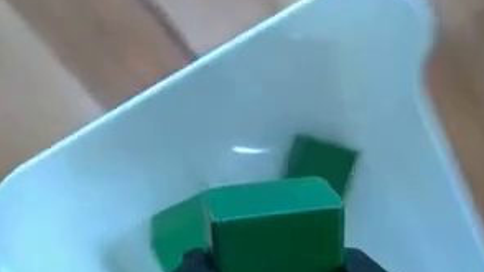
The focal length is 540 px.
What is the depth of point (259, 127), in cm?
23.0
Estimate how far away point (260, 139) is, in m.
0.232
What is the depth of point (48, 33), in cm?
21.5
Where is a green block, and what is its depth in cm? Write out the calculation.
Location: (320, 159)
Opposite edges: (289, 153), (351, 174)
Size in the image = √((351 - 289)² + (174 - 153)²) = 65 px
Actual size ≈ 2.8 cm
Distance = focal length × actual size / size in the image = 540 × 2.8 / 65 = 23.3 cm
